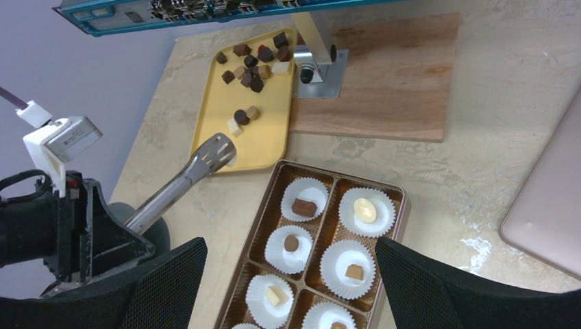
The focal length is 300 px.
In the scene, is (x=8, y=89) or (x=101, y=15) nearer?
(x=101, y=15)

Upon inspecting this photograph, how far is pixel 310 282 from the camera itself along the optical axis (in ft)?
1.30

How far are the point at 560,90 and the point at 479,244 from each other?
0.23 metres

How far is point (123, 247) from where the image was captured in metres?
0.33

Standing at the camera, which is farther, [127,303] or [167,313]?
[167,313]

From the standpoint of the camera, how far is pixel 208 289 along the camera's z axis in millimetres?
508

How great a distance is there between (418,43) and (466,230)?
0.992 feet

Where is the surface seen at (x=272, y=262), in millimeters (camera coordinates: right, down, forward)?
(-34, 138, 436)

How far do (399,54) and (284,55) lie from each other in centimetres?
21.3

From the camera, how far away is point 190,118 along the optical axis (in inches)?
27.01

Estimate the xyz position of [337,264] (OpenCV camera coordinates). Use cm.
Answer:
(5.8, 13.4, 41.4)

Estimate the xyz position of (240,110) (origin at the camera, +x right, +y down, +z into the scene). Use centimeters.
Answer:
(-10.6, -11.1, 57.2)

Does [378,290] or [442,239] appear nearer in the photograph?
[378,290]

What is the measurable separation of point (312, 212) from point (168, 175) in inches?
14.52

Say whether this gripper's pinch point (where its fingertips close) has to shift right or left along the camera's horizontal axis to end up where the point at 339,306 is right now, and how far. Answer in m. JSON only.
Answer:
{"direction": "right", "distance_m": 0.059}

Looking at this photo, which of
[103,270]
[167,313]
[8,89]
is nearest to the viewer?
[167,313]

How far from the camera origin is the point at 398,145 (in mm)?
449

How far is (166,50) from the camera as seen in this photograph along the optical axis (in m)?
0.84

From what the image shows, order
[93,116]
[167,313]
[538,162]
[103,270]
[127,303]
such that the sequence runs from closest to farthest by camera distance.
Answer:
[127,303]
[167,313]
[103,270]
[538,162]
[93,116]

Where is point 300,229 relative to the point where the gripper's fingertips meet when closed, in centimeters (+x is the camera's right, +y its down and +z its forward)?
(0.9, 5.5, 29.6)

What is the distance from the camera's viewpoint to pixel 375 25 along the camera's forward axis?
53.2 cm

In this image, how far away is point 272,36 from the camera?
62.5cm

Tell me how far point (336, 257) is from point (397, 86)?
28.0 cm

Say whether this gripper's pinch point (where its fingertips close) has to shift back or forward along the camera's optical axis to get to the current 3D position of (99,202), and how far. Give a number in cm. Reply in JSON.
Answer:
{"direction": "forward", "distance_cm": 15.0}

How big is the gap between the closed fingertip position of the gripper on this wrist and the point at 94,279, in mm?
264

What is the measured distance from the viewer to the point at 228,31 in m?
0.74

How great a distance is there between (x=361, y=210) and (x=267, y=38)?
428 millimetres
